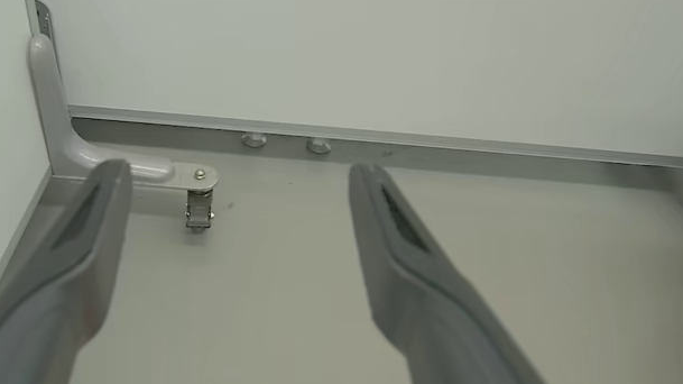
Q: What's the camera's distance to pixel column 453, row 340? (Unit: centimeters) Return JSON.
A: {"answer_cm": 7.8}
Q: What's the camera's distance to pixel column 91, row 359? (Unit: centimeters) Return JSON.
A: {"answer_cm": 53.6}
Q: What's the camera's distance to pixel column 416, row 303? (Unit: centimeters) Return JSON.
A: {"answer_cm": 8.5}
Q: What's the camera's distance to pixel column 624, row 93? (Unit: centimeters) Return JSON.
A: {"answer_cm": 80.0}
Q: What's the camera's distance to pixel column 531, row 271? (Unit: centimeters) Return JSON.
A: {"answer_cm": 76.8}
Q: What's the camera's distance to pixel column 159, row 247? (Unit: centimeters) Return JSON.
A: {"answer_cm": 66.0}
